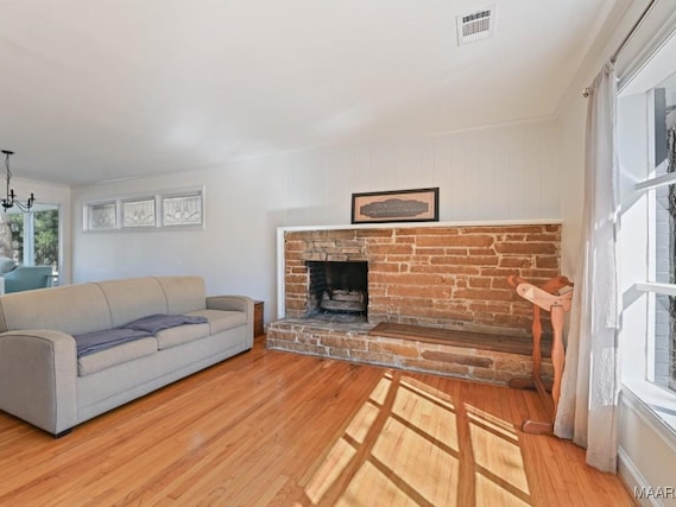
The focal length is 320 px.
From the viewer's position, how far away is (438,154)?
3637 millimetres

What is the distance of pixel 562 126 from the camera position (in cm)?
300

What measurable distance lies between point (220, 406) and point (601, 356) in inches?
95.5

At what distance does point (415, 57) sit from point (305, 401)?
2.60m

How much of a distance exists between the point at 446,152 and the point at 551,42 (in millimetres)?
1592

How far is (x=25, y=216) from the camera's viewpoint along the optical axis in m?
6.47

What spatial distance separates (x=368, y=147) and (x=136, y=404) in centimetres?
347

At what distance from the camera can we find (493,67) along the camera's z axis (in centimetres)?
231

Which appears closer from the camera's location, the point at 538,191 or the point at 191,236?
the point at 538,191

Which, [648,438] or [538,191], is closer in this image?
[648,438]

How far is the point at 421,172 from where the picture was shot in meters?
3.71

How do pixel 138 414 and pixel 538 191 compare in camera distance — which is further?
pixel 538 191

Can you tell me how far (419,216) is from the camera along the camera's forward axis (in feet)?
12.1

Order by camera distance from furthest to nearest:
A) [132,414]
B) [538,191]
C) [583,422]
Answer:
1. [538,191]
2. [132,414]
3. [583,422]

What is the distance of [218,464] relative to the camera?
1.74 metres

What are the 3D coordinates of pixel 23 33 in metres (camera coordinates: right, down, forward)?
(-1.86, -1.30, 1.84)

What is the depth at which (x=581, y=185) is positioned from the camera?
8.02 feet

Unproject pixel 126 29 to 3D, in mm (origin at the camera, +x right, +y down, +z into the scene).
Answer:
(-1222, -1297, 1818)

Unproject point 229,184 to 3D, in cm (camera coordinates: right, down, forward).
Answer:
(-163, -104, 478)

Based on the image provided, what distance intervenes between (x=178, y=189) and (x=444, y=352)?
466 cm

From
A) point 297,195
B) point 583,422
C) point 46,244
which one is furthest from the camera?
point 46,244

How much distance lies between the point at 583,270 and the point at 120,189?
22.1 ft

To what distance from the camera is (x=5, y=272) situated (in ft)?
18.9
